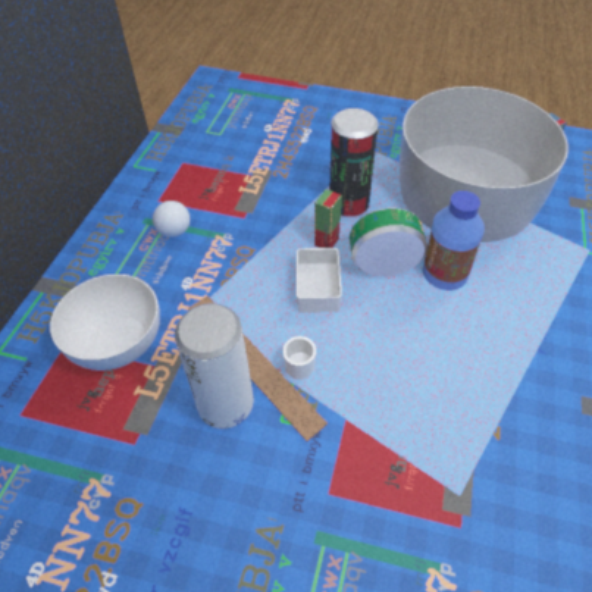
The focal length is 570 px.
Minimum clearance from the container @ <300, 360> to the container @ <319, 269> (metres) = 0.05
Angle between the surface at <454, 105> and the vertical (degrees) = 1
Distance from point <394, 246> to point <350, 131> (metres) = 0.14
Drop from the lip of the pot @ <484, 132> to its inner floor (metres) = 0.09
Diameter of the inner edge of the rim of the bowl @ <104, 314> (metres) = 0.10
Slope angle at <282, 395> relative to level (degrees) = 0
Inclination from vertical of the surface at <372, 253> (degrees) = 0
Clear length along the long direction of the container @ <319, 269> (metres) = 0.07
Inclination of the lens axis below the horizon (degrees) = 54
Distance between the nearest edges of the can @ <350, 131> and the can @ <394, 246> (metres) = 0.06
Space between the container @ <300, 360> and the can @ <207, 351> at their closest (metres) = 0.04
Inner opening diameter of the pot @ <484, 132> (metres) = 0.19
